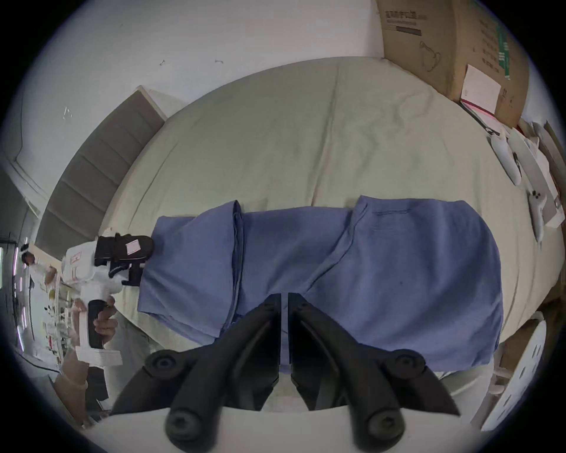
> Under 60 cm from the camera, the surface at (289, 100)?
Yes.
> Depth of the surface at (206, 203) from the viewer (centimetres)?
25 cm.
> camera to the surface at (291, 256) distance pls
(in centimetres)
17 cm.
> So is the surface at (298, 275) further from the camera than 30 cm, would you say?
No.
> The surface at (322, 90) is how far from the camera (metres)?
0.34 m.
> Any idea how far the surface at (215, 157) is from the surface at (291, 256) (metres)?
0.27 m.
